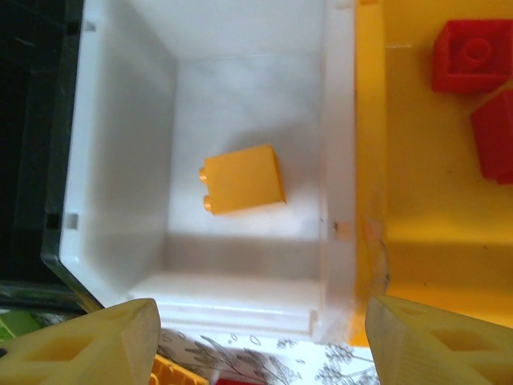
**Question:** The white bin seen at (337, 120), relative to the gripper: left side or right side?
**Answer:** Right

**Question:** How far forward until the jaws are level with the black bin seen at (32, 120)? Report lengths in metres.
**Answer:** 0.164 m

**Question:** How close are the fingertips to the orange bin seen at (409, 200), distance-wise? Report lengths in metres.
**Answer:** 0.123 m

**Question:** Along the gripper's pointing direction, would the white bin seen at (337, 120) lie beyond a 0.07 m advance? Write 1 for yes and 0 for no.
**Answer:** 0

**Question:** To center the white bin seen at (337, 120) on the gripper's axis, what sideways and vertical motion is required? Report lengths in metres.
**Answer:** Right 0.028 m / up 0.047 m

